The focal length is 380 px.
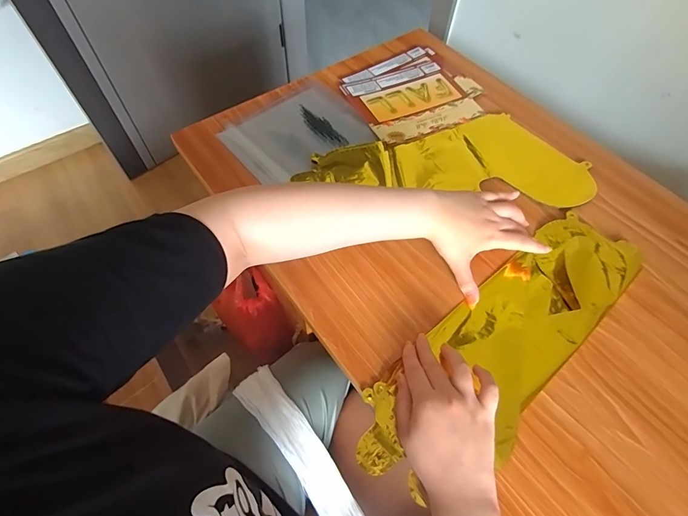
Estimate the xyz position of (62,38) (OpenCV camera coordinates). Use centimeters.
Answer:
(-91.6, -71.5, 123.0)

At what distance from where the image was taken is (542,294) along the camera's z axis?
1.571 ft

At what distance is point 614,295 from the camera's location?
474mm

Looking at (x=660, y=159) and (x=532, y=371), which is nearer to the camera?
(x=532, y=371)

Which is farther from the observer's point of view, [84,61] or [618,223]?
[84,61]

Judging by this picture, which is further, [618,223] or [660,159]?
[660,159]

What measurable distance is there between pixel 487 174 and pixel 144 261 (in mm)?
495

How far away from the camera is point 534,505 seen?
1.190 ft

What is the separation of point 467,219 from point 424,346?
15.7 cm

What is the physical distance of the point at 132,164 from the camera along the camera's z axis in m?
1.723

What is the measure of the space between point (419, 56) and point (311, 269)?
1.656 ft

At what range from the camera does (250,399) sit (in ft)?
1.975

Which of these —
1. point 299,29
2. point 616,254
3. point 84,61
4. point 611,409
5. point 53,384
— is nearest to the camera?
point 53,384

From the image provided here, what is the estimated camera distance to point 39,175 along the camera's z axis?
5.213 ft

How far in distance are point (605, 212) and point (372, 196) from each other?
0.367 meters

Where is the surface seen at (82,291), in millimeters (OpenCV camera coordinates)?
(-171, 22, 247)

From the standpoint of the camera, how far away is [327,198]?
1.301 feet

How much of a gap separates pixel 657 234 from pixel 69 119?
6.208 feet

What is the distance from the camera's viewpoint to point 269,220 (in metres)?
0.380

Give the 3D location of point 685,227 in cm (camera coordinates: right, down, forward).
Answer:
(48.8, -4.4, 53.9)

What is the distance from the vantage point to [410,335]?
0.448 metres

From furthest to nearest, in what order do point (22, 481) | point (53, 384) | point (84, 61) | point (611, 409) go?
point (84, 61) → point (611, 409) → point (53, 384) → point (22, 481)

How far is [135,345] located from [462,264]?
360mm
